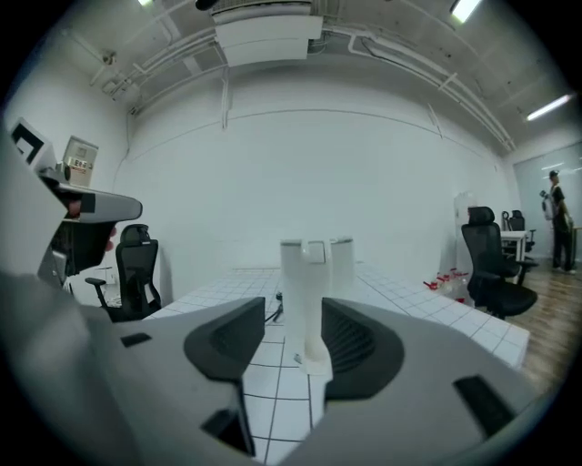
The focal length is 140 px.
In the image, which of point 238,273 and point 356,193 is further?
point 356,193

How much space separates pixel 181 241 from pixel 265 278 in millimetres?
879

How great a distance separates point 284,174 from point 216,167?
22.46 inches

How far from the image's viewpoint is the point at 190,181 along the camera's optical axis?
1001 millimetres

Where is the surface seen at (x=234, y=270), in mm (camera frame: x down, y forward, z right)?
(274, 904, -402)

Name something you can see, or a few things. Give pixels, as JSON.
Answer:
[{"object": "kettle", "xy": [309, 282]}]

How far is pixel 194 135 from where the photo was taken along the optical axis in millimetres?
997

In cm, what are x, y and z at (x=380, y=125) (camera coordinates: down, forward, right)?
(-99.4, 95.1, 83.1)

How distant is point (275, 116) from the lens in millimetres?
976

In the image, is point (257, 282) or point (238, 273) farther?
point (238, 273)

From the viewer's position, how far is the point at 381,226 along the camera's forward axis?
958mm

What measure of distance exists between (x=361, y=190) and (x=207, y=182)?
123.2 centimetres

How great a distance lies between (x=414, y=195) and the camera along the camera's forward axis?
3.105 ft

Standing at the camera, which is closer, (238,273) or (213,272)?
(238,273)

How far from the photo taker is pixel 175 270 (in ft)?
3.314

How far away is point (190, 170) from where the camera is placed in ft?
3.282

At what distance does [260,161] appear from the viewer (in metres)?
0.983

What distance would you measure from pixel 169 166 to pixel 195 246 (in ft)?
2.825
